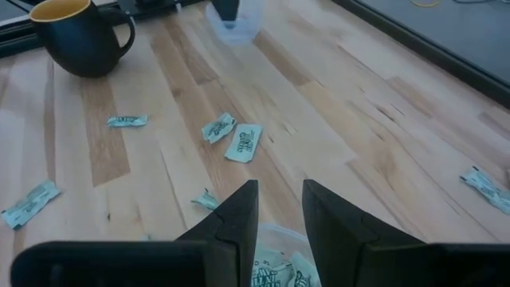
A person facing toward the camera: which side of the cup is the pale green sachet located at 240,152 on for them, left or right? Left
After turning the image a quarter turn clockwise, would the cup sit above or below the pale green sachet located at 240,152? Above
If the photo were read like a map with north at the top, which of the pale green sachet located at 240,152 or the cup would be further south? The pale green sachet
